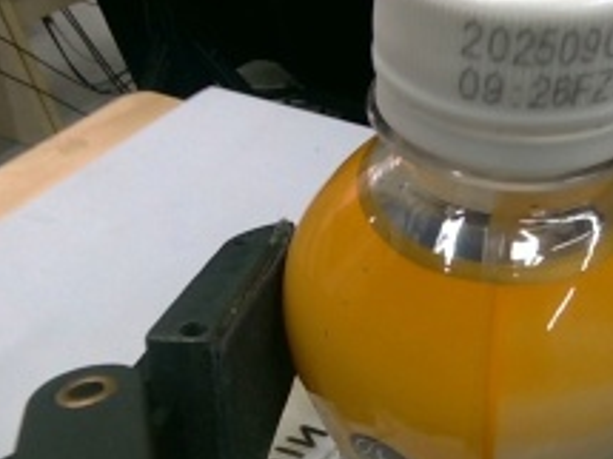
Which is more close to camera, the spot at (x=132, y=249) or the bottle at (x=494, y=317)? Format: JSON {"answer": "bottle at (x=494, y=317)"}
Based on this photo, what's the distance between the spot at (x=201, y=192) and the bottle at (x=494, y=317) (inches)? No need to be exact. Format: JSON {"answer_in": 16}
Is it more than 40 in from the camera to the spot at (x=306, y=146)? Format: JSON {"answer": false}
What depth does the camera see the spot at (x=352, y=280) at (inches)? No need to be exact. Format: JSON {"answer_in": 3}
Camera-to-spot at (x=201, y=192) range (inches)? No need to be exact. Format: JSON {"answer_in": 18}
Next, the distance between the spot at (x=49, y=252) and the spot at (x=354, y=360). I need it in inches. No need to be exact. Format: JSON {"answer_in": 16}
distance camera the spot at (x=354, y=360)
I need it in inches. No need to be exact. Format: JSON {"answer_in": 3}
What is the distance between the camera and the spot at (x=49, y=252) (inches)? No need to be exact. Format: JSON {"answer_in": 17}
